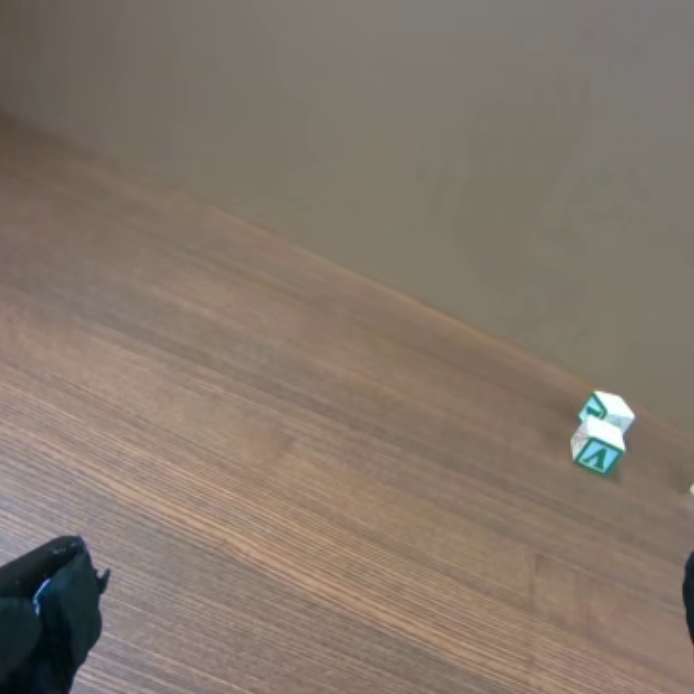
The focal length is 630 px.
Input: How far is the cream cube located at [600, 436] from me, looking through this camera? Report lengths in cm.
Output: 48.5
Input: More than 2 centimeters wide: is that true of the cream cube located at [600, 436]?
Output: yes
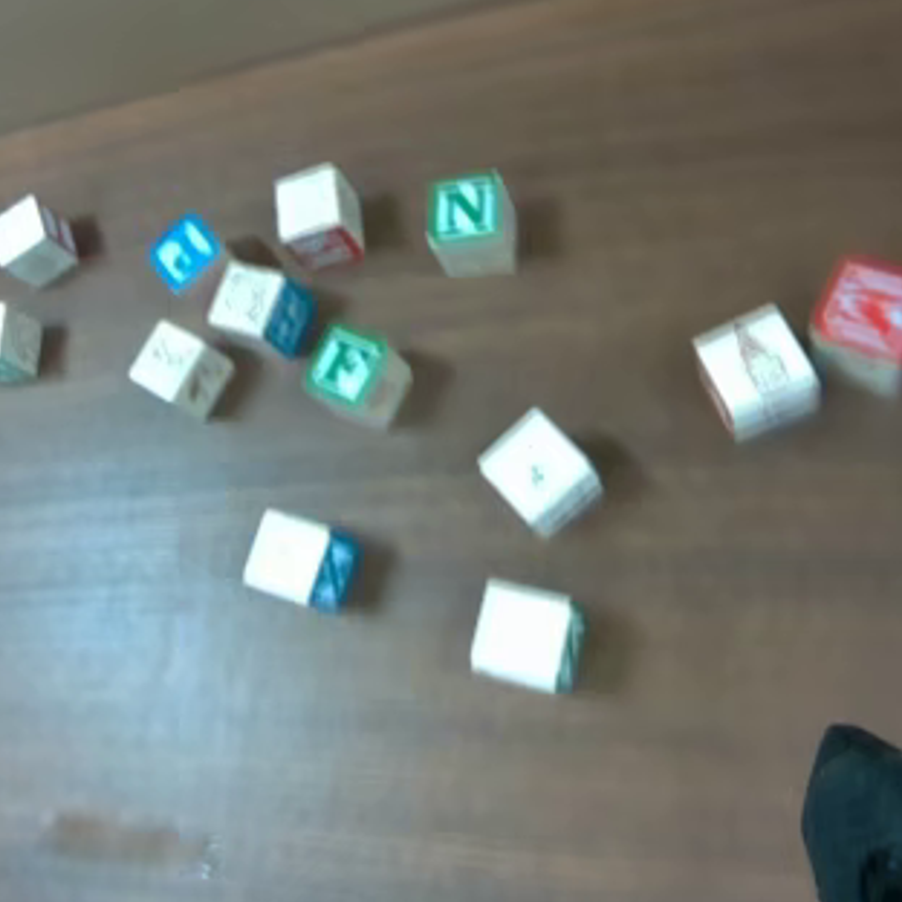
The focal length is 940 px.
Input: How far is the ball cube located at [33, 238] from me, looking through this camera? Report lengths in cm.
Output: 47.6
Input: More than 9.7 centimeters wide: is that true of the ball cube located at [33, 238]?
Output: no
